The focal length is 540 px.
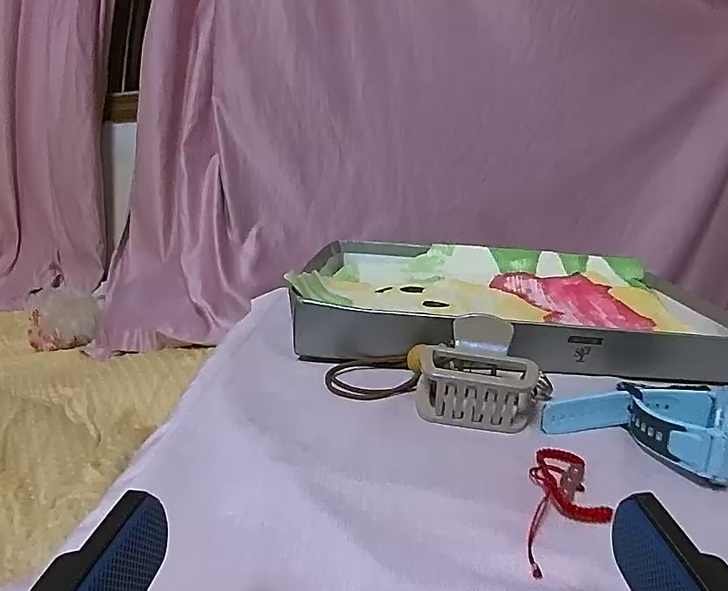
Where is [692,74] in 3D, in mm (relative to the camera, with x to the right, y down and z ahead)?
(783, -560, 1046)

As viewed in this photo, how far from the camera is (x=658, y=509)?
0.089m

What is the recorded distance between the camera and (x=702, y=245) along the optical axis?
3.664 feet

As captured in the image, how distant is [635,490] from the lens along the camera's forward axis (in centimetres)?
20.4

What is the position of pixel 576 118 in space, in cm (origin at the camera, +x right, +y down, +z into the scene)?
(47.4, -41.1, 110.8)

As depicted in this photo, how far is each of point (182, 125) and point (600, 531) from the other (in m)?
1.134

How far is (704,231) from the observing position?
1.112 metres

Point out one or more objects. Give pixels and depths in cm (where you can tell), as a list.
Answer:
- pink tablecloth (365, 521): 18.2 cm
- red cord bracelet (561, 489)
- grey tray (530, 339): 31.1 cm
- blue smartwatch (678, 428): 21.2 cm
- beige slotted clip (475, 399): 25.2 cm

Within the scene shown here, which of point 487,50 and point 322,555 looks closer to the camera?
point 322,555

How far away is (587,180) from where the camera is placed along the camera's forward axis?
1.130 metres

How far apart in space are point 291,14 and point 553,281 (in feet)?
2.889

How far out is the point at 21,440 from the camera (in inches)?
25.01

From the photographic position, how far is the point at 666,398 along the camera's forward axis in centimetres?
24.9

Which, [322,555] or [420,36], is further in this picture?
[420,36]

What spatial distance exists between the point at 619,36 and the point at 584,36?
89 millimetres

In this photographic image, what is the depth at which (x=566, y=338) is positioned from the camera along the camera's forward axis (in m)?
0.308

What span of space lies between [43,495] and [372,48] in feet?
3.423
